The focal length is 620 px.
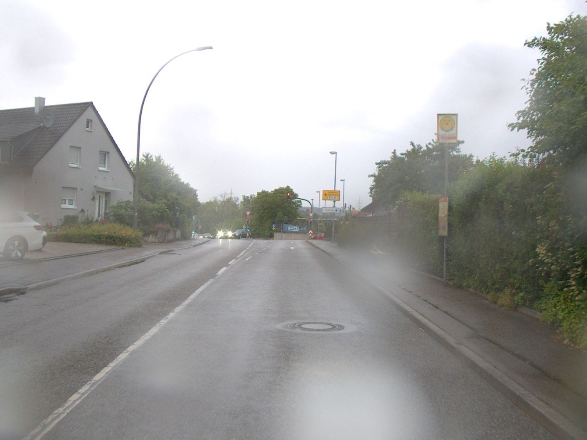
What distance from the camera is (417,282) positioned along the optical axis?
565 inches

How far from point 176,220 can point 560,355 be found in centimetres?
3972

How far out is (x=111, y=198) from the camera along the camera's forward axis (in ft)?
145

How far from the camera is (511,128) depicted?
25.6ft

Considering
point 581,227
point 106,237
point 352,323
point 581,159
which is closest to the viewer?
point 581,159

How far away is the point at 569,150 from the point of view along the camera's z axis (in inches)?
266

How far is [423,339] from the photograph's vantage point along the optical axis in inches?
320

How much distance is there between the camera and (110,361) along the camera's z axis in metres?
6.73

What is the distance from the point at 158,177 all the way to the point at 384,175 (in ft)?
172

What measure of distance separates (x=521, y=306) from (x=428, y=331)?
220cm

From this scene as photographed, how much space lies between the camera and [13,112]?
151ft

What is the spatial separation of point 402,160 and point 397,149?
34.8 inches

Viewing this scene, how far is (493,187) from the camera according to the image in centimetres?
1083

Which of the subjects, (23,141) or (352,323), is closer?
(352,323)

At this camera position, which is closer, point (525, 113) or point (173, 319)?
point (525, 113)

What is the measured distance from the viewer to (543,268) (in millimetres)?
8955

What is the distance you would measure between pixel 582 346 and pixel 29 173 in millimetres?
37142

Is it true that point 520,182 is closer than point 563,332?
No

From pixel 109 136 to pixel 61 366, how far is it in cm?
3945

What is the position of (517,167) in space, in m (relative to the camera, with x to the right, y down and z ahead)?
(3.87, -0.86, 10.68)

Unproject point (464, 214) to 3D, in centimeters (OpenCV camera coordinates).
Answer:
(341, -10, 1236)

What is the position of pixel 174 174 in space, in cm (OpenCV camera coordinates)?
(-1451, -537, 7609)

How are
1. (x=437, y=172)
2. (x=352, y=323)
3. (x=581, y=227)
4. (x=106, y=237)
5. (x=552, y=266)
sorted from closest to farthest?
(x=581, y=227), (x=552, y=266), (x=352, y=323), (x=437, y=172), (x=106, y=237)
